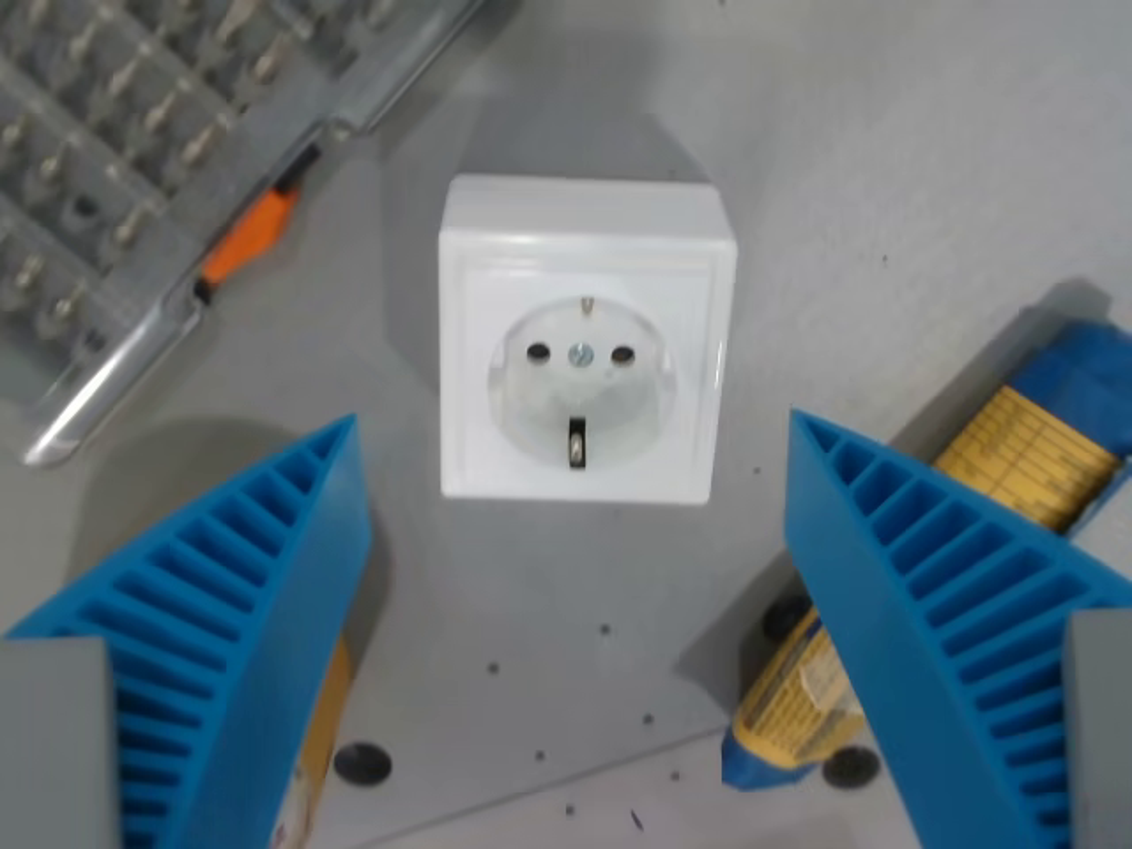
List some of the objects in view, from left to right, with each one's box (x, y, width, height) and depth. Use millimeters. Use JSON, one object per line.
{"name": "metal bit case", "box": [0, 0, 483, 465], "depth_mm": 230}
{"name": "white power socket", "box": [440, 175, 296, 329], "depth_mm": 235}
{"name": "blue and yellow tube", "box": [722, 322, 410, 469], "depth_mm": 259}

